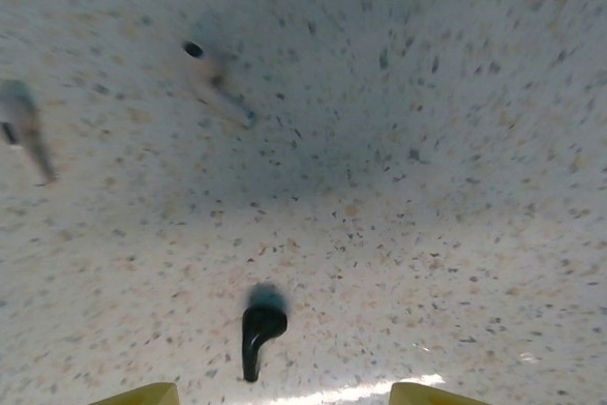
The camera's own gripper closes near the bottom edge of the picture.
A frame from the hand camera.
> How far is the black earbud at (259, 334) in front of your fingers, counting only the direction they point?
1.9 in
